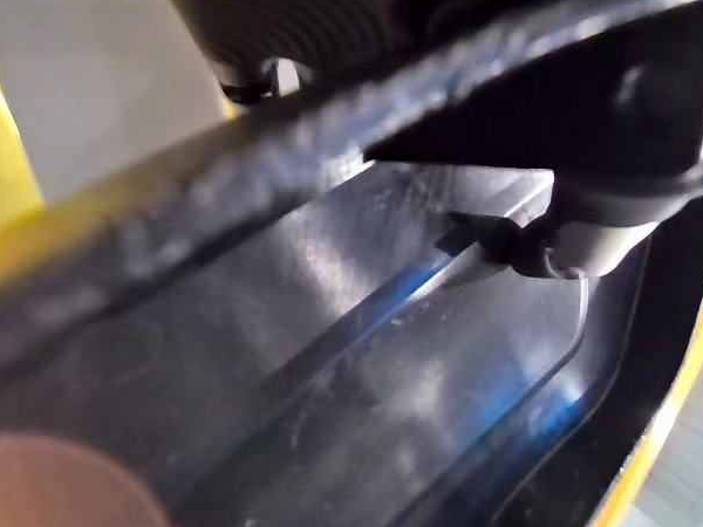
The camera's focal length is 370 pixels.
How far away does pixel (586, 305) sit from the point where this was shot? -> Approx. 6.4 inches
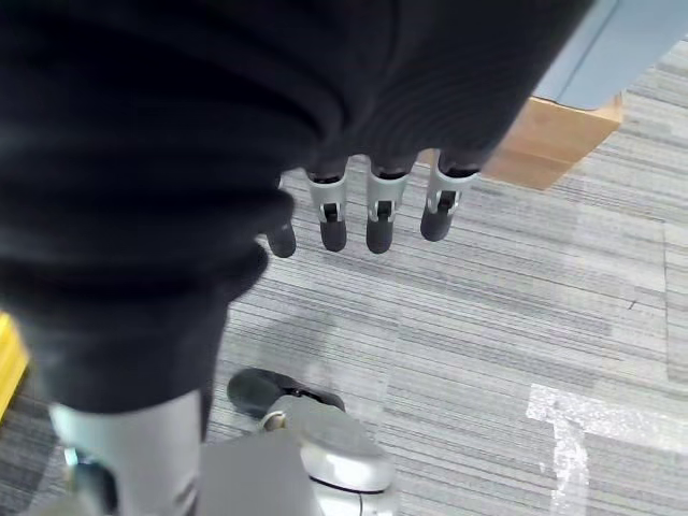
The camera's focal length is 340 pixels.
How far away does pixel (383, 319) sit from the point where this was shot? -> Approx. 23.0 inches
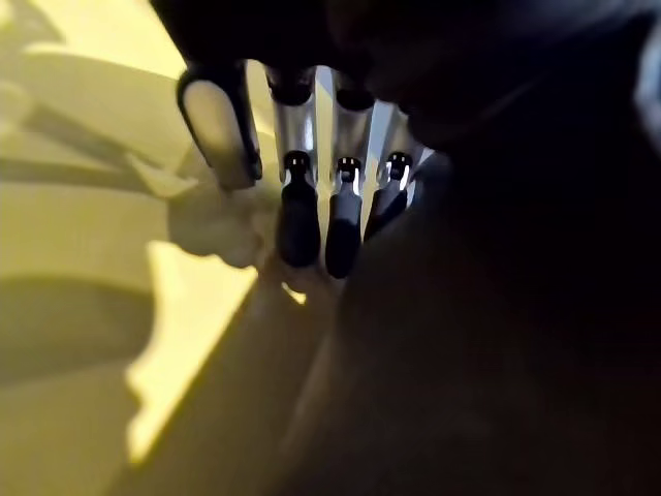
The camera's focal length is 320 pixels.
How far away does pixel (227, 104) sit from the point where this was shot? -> Approx. 3.1 inches
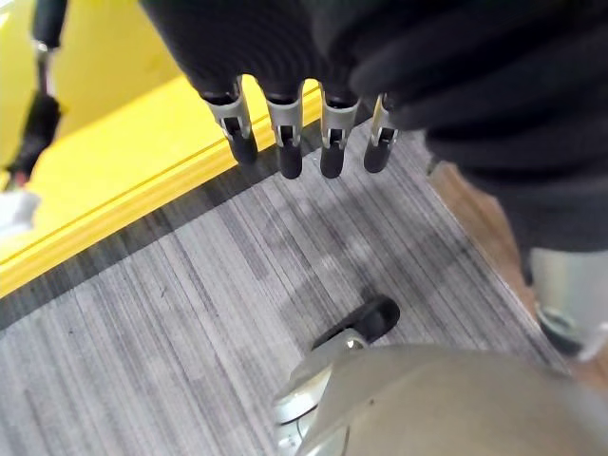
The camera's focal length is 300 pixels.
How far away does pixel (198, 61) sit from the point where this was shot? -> Approx. 3.0 inches
